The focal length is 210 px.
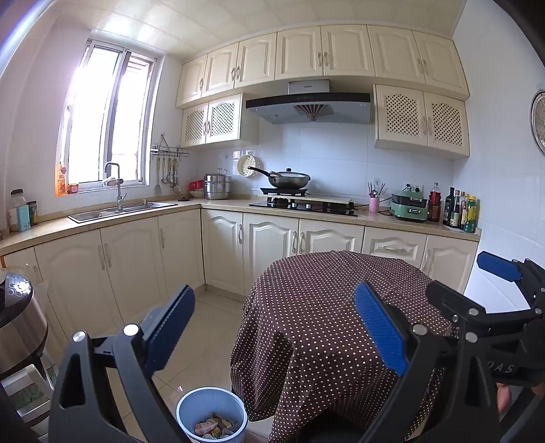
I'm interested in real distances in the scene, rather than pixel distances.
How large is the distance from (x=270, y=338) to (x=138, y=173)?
1.97 meters

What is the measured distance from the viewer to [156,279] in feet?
4.08

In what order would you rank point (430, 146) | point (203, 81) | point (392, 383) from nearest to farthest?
point (392, 383) → point (430, 146) → point (203, 81)

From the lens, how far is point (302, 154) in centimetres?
178.9

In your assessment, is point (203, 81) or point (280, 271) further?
point (203, 81)

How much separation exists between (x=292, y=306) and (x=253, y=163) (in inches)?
67.97

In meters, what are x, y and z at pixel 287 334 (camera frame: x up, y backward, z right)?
(-0.201, -0.358, 0.024)

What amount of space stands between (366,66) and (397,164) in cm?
83.1

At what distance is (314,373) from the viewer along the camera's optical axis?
305 millimetres

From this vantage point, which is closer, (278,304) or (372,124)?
(278,304)

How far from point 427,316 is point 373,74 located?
1470 mm

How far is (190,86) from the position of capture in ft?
5.37

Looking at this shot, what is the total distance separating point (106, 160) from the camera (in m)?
1.27

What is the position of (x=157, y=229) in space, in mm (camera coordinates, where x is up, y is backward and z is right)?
(-13, -1238, -773)

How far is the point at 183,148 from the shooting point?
197.4cm

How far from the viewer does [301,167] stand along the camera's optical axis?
5.950ft

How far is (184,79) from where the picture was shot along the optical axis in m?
1.65
